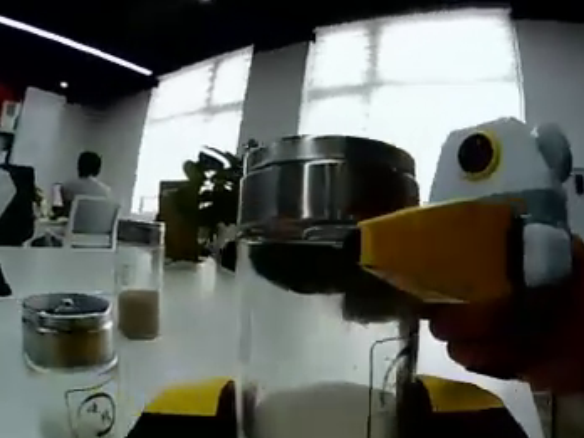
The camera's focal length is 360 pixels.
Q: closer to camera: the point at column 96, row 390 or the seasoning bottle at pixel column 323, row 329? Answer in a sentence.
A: Between the point at column 96, row 390 and the seasoning bottle at pixel column 323, row 329, the one closer to the camera is the seasoning bottle at pixel column 323, row 329.
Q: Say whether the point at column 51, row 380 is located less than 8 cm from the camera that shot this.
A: no
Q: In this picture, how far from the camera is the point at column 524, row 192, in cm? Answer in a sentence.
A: Along the camera's viewing axis, the point at column 524, row 192 is 14.6 cm out.
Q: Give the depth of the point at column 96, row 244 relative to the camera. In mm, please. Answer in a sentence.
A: The camera sees the point at column 96, row 244 at a depth of 2403 mm.
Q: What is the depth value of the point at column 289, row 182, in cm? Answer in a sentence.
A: The distance from the camera to the point at column 289, row 182 is 8.3 cm.
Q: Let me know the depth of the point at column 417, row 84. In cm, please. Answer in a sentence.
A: From where the picture was taken, the point at column 417, row 84 is about 236.4 cm away.
